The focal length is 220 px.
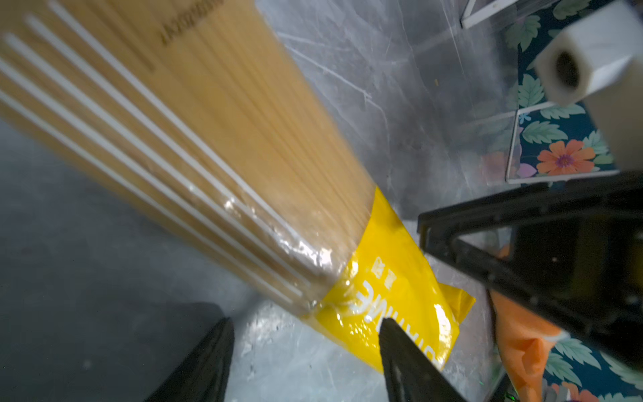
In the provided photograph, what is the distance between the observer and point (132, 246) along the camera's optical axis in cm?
7.8

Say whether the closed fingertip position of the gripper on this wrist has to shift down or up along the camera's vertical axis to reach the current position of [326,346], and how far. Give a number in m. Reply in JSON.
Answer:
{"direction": "down", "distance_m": 0.029}

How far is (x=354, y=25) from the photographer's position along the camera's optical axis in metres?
0.156

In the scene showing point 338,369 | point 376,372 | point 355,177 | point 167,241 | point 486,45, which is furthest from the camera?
point 486,45

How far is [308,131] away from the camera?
9.5 centimetres

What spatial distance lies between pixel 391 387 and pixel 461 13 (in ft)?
1.324

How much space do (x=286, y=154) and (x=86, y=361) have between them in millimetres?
91

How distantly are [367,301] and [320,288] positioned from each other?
0.102ft

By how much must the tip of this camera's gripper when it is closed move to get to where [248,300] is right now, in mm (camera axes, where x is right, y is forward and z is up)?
(-27, 10, 9)

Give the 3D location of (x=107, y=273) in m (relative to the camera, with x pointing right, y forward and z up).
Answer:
(-0.067, 0.074, -0.022)

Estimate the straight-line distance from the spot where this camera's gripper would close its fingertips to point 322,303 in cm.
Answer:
1.5

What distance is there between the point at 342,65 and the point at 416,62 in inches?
4.28

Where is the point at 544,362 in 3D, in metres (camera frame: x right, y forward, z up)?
(0.306, 0.290, -0.192)

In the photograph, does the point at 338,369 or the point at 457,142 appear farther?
the point at 457,142

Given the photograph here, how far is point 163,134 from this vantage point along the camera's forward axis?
0.210 ft

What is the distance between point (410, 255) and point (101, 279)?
0.483 ft

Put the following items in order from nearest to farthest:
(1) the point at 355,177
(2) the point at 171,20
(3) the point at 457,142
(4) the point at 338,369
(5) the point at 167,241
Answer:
(2) the point at 171,20
(5) the point at 167,241
(1) the point at 355,177
(4) the point at 338,369
(3) the point at 457,142

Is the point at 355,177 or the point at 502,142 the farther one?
the point at 502,142

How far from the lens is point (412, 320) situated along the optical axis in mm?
139

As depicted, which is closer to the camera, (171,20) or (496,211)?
(171,20)

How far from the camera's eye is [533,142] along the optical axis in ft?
1.811

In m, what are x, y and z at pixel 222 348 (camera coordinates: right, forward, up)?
(-0.031, 0.082, -0.049)

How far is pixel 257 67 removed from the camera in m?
0.080

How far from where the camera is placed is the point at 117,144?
60 mm

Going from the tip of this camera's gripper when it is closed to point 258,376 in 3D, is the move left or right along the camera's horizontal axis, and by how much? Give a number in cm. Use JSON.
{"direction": "left", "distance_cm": 2.3}

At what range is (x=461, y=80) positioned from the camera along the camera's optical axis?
0.289m

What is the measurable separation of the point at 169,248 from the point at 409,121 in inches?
7.96
